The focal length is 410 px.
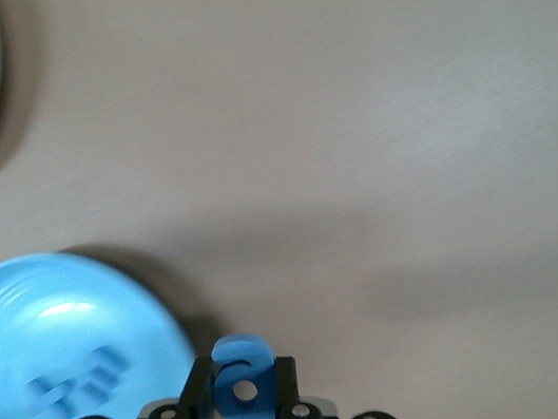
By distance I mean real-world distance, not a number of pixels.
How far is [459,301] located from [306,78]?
159mm

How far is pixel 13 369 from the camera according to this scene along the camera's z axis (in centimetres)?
27.5

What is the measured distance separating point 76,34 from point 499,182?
10.75 inches

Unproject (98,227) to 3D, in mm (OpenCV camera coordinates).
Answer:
(-120, 12, 268)

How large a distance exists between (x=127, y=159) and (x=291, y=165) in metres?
0.11

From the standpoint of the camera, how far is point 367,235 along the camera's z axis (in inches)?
9.62

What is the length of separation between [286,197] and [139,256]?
104mm

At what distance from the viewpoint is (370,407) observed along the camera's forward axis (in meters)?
0.25

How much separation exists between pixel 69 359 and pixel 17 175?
0.13 meters

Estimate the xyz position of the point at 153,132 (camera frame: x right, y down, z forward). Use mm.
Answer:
(-79, -48, 258)

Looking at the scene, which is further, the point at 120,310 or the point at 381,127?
the point at 120,310

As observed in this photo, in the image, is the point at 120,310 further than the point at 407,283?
Yes

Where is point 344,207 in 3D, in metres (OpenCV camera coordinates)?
(0.039, -0.001, 0.245)

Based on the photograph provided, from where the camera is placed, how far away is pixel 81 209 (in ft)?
0.88

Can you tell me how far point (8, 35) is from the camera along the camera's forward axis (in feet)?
0.88

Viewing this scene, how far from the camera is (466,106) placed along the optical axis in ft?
0.76

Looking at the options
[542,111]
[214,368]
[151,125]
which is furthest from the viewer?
[151,125]

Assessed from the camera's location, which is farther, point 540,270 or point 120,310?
point 120,310

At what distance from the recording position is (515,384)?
0.24 meters

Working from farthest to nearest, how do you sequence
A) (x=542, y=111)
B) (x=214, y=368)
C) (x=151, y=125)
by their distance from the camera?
1. (x=151, y=125)
2. (x=542, y=111)
3. (x=214, y=368)

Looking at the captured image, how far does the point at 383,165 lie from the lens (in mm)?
241

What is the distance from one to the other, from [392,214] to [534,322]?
10.3cm

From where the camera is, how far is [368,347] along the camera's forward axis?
0.815 ft
